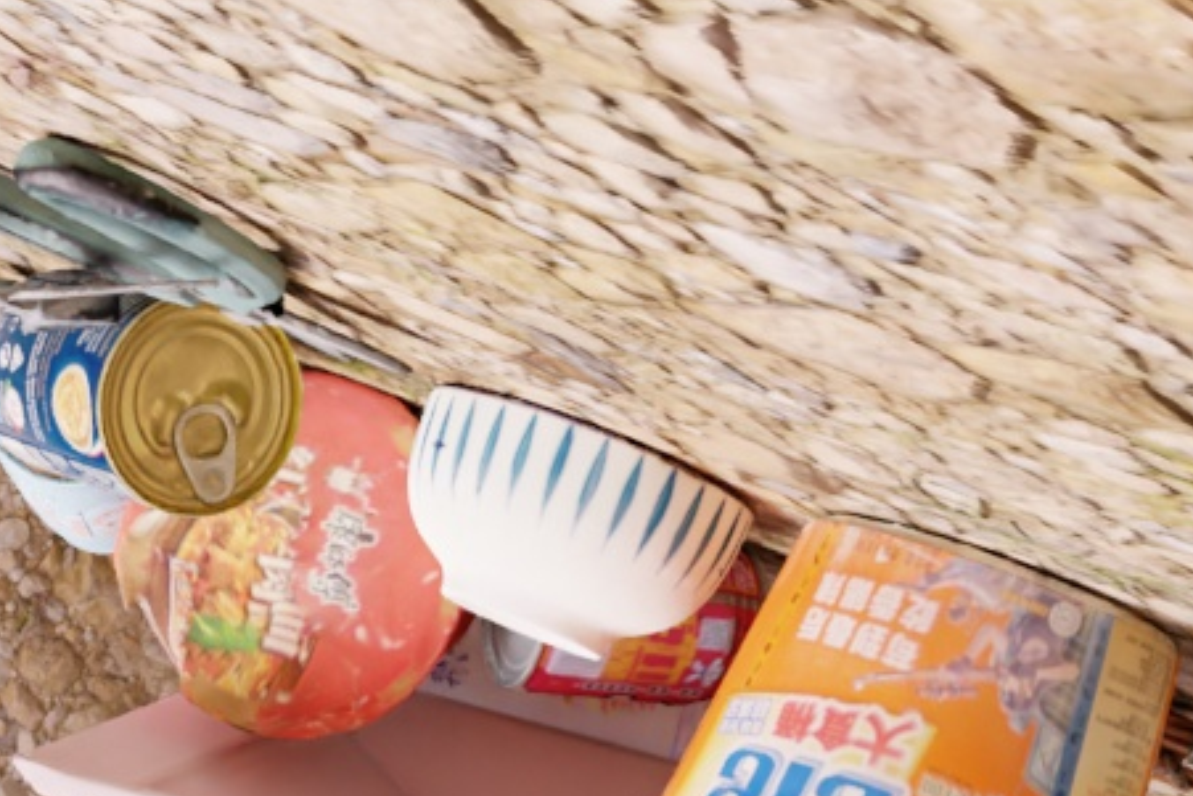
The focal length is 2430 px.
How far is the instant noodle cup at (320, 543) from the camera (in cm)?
95.2
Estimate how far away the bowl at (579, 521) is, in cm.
81.8
